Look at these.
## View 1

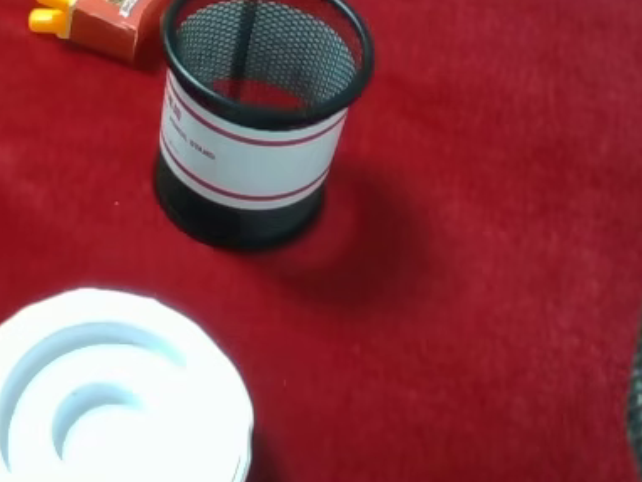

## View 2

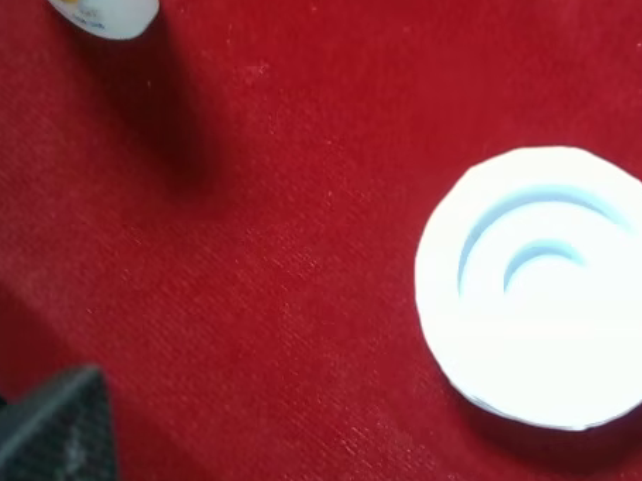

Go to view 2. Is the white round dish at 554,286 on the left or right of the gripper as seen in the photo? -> Right.
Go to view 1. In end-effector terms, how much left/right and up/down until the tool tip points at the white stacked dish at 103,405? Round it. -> Just 4 centimeters to the left and 17 centimeters down.
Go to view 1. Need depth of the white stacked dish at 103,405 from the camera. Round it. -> Roughly 38 centimeters from the viewpoint.
